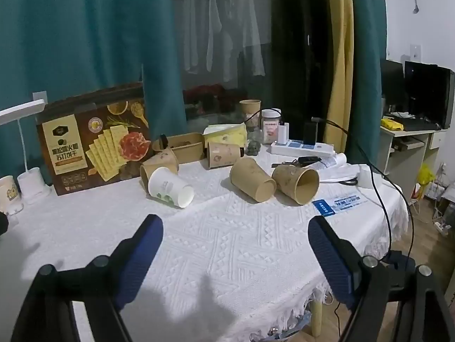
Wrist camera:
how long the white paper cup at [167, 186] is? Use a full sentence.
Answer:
The real-world length of the white paper cup at [167, 186] comes to approximately 101 millimeters.
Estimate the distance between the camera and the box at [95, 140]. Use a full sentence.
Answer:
Measured from the camera, the box at [95, 140] is 481 millimeters away.
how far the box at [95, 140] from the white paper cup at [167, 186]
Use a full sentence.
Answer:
Taking depth into account, the box at [95, 140] and the white paper cup at [167, 186] are 261 millimeters apart.
